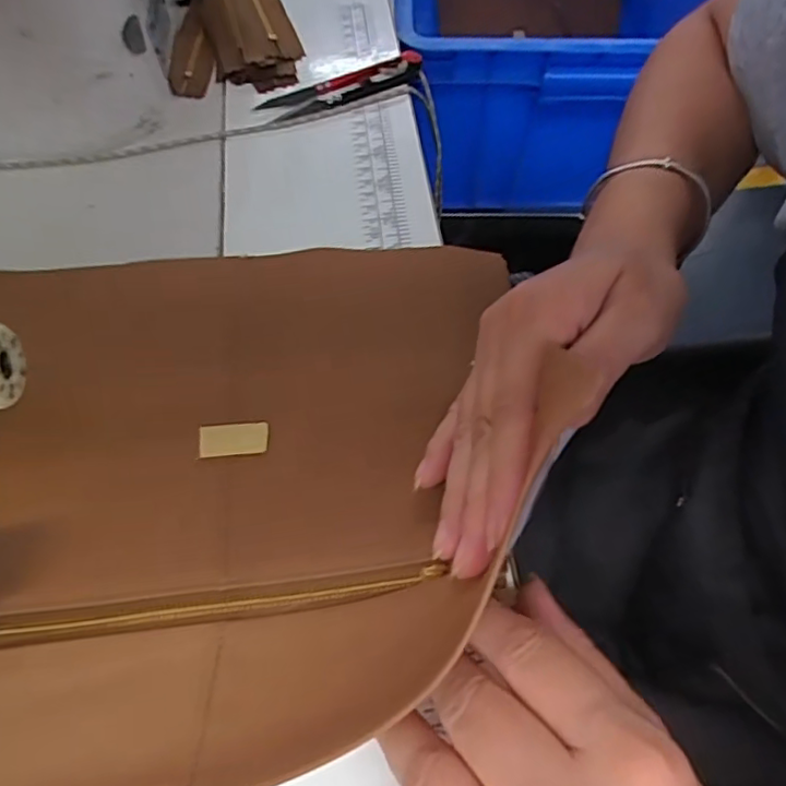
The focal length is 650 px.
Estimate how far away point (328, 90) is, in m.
0.39
